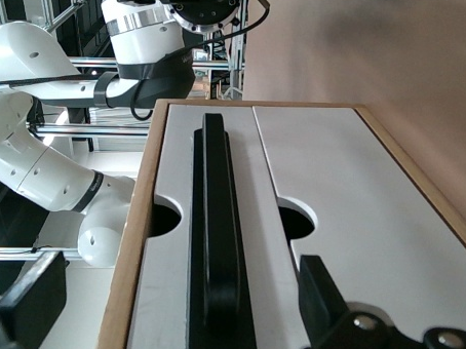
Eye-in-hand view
Left or right: where is the point near <215, 229> relative to the jaws?

right

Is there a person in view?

No, there is no person in view.

Is the gripper going to be short of the point near <215, 229> even after moving 10 mm in the direction it points?

yes

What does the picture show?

A close view of pale panels with dark rounded cutouts in a wood-edged frame, with a long black bar in front and a white robot arm beside it.

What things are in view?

White robot arm, pale panels, wooden edging, black bar, metal rails, black cable

